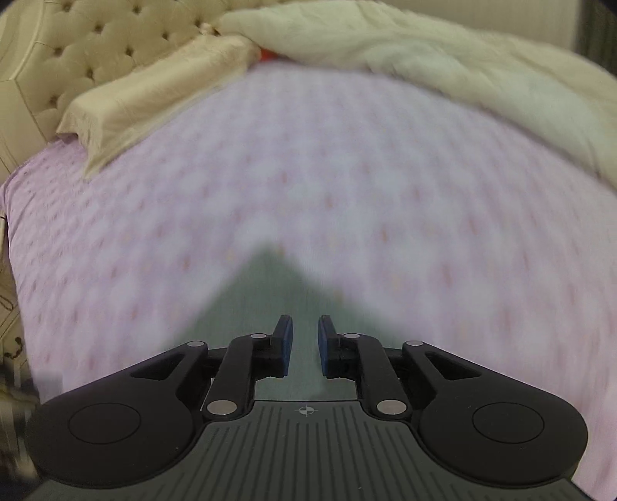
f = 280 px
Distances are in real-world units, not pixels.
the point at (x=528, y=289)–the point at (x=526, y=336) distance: 0.059 meters
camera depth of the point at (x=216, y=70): 0.584 meters
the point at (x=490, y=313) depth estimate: 0.223 meters
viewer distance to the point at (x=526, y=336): 0.205 meters
